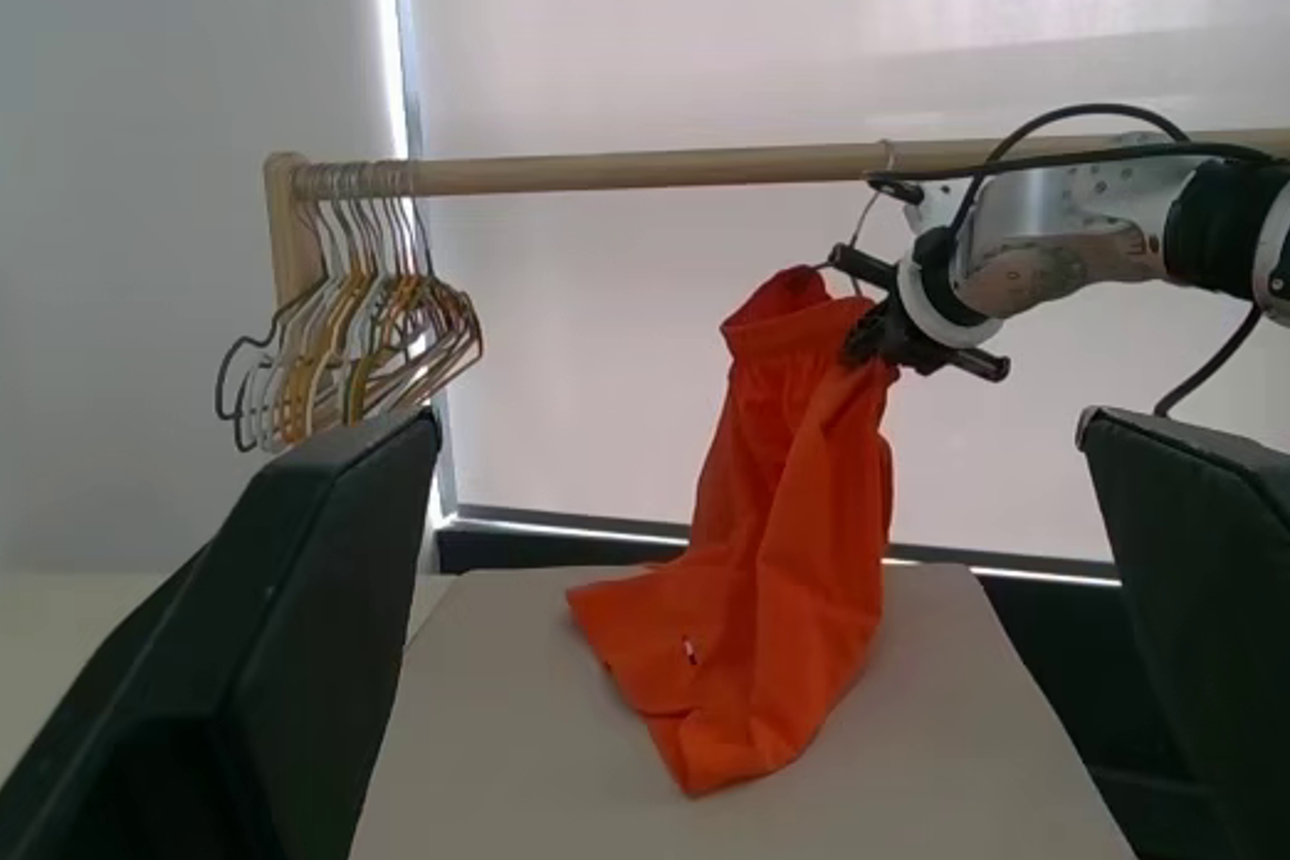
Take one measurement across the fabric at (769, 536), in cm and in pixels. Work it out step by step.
Physical size: about 25.5 cm
Opposite edges: (653, 739), (867, 366)
Apparent size = sqrt((867 - 653)^2 + (739 - 366)^2) = 430 px
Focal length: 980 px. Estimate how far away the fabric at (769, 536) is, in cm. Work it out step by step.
Distance = focal length * physical size / apparent size = 980 * 25.5 / 430 = 58.1 cm
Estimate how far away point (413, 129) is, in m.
1.588
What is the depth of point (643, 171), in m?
0.748
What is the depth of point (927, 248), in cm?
52.1
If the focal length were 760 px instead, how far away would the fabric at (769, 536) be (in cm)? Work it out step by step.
Distance = focal length * physical size / apparent size = 760 * 25.5 / 430 = 45.1 cm
